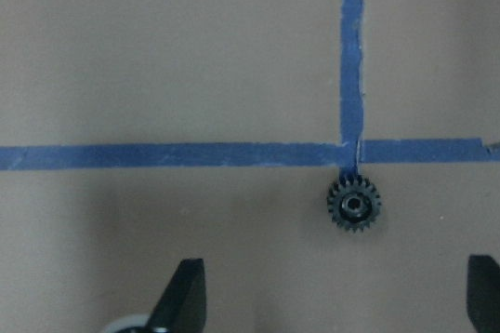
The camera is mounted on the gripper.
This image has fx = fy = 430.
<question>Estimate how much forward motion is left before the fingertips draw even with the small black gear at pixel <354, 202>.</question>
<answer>about 0.8 in</answer>
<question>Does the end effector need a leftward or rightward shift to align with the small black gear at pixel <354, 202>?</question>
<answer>right</answer>
